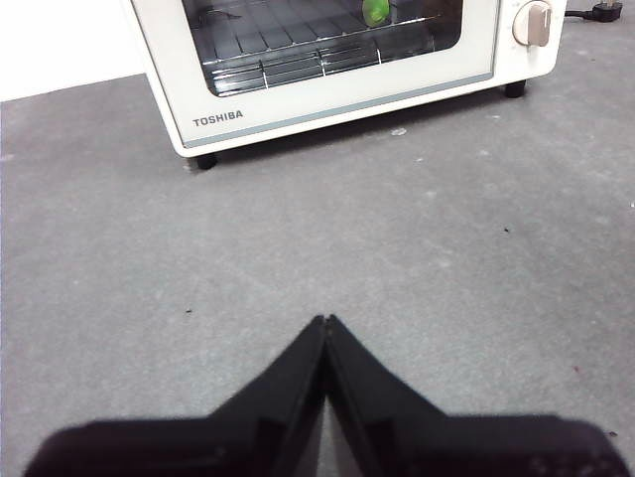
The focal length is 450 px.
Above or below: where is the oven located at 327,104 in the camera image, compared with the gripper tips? above
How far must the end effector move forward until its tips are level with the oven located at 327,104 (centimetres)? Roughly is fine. 31 centimetres
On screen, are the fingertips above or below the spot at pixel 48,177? below
